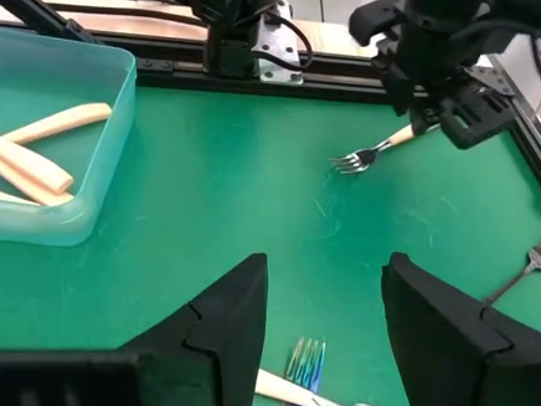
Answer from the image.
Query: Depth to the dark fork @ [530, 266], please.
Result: around 38.8 centimetres
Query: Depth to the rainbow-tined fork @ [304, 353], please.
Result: around 30.8 centimetres
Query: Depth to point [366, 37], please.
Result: around 39.3 centimetres
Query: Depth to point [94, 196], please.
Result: around 33.0 centimetres
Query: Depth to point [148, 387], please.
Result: around 3.8 centimetres
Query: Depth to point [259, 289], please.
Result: around 9.0 centimetres
